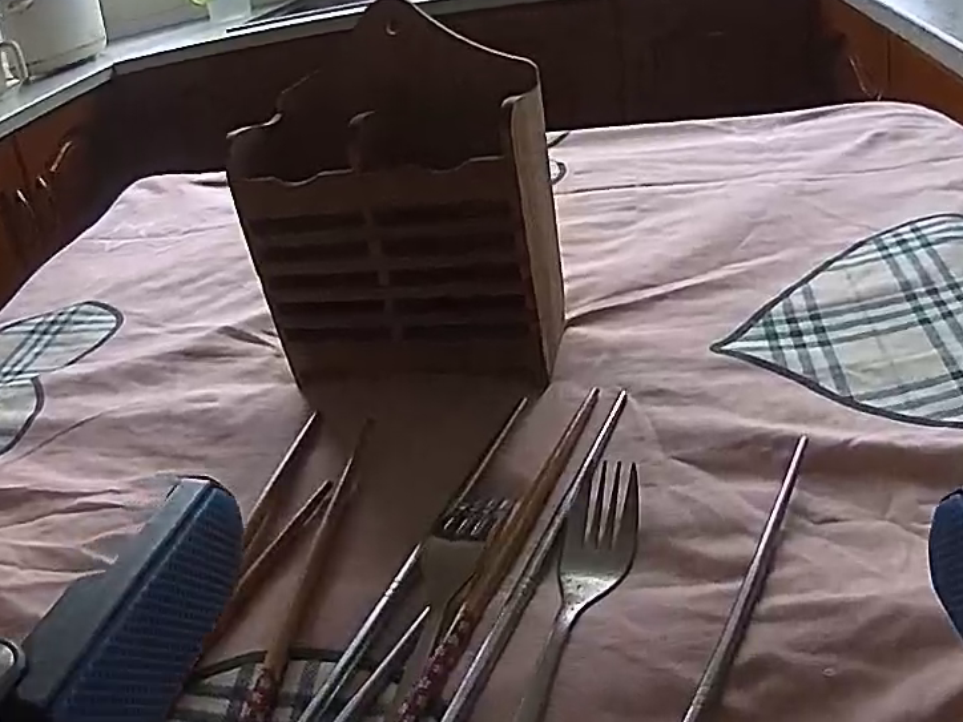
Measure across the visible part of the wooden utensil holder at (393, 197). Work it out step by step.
Actual span ≈ 18.5 cm
Edges: (369, 7), (412, 371)
Span in the image = √((412 - 369)² + (371 - 7)²) = 367 px
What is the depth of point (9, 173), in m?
1.20
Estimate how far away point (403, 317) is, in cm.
38.9
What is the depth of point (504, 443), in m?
0.35
